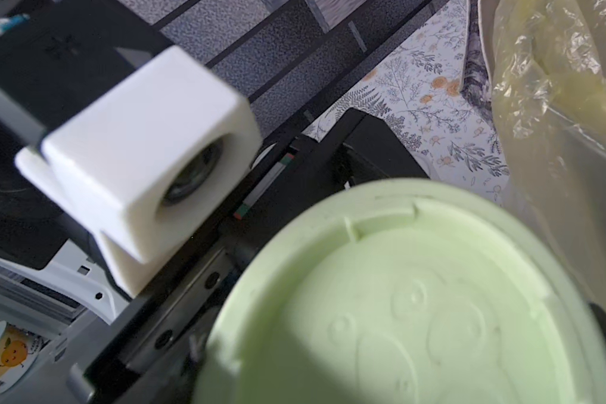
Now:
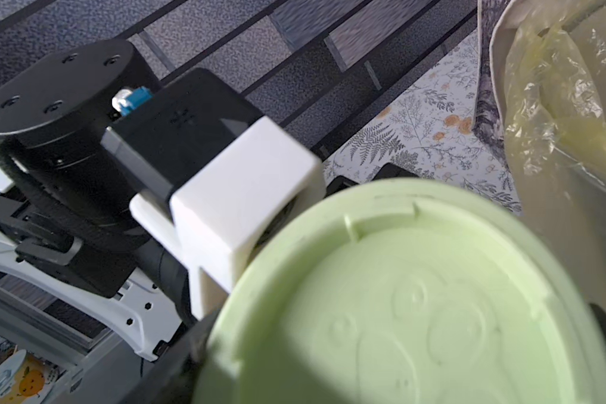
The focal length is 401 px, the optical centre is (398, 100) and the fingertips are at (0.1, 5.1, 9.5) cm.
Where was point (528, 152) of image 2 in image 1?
[518, 113]
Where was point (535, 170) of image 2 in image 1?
[526, 133]
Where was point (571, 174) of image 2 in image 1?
[566, 137]
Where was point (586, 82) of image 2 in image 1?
[583, 35]
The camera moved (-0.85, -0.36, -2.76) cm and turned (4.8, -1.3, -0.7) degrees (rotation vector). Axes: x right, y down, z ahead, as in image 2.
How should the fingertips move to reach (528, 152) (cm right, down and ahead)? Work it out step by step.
Same point in image 1: (518, 113)
Lens distortion: small
With the camera's turn undone = (518, 113) rotated by (-4.8, 1.3, 0.7) degrees = (528, 149)
Disparity in y = 149 - 152 = -3 px, too small to triangulate
Estimated depth ≈ 22.9 cm
Right of the camera ≈ 7.4 cm
Down from the camera ≈ 2.8 cm
From the fingertips = (right, down, depth) - fingertips = (7.4, 2.8, 22.9) - (0.1, 5.1, 9.5) = (7.3, -2.3, 13.4) cm
Between the fingers? no
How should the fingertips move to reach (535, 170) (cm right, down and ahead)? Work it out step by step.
Same point in image 1: (526, 133)
Lens distortion: small
With the camera's turn undone = (526, 133) rotated by (-4.8, 1.3, 0.7) degrees = (537, 169)
Disparity in x = 537 - 535 = 2 px, too small to triangulate
Estimated depth ≈ 22.5 cm
Right of the camera ≈ 7.7 cm
Down from the camera ≈ 3.6 cm
From the fingertips = (right, down, depth) - fingertips = (7.7, 3.6, 22.5) - (0.1, 5.1, 9.5) = (7.6, -1.5, 13.0) cm
Between the fingers? no
